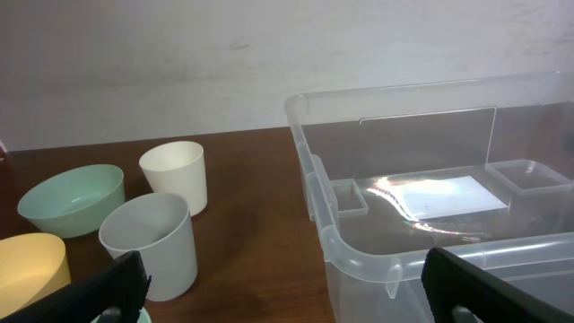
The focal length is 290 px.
[request] Measuring sideways from the green bowl @ 60,216, which edge of the frame, right or left, could a ruler reach only in the longest distance?
[reply] right
[request] On a centred gripper, which side is a bumper pad against the green bowl @ 60,216 least needed, right or left?
[reply] right
